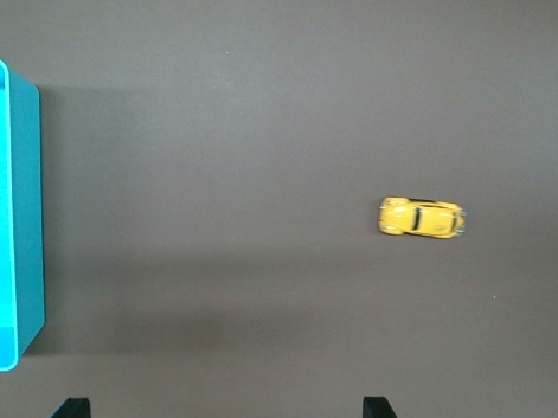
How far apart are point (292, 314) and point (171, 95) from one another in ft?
1.028

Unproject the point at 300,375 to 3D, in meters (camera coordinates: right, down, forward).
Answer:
(0.029, 0.226, 0.611)

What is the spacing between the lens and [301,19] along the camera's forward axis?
551 mm

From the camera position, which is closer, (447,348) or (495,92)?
(495,92)

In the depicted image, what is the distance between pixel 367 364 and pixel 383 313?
75 millimetres

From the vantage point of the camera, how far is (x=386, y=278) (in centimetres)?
60.8

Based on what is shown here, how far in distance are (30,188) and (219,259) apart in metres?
0.235

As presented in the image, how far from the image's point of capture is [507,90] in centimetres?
59.4

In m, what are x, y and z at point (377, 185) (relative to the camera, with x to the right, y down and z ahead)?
(0.124, -0.029, 0.590)

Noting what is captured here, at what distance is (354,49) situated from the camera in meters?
0.563

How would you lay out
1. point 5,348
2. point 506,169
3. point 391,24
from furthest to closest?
point 506,169, point 391,24, point 5,348

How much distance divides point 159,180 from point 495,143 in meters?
0.428

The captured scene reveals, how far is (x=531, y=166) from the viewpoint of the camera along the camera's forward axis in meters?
0.612

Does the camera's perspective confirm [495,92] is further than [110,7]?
Yes

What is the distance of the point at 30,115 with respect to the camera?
0.501 meters

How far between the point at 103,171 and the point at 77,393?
29.4 cm

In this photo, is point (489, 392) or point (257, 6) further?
point (489, 392)

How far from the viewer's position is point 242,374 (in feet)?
1.971

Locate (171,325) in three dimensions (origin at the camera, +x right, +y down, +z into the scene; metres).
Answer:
(-0.139, 0.150, 0.580)

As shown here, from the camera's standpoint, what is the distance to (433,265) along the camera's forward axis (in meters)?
0.614

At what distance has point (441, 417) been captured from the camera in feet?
2.122

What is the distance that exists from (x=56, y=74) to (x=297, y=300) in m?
0.400

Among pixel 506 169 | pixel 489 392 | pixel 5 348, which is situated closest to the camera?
pixel 5 348
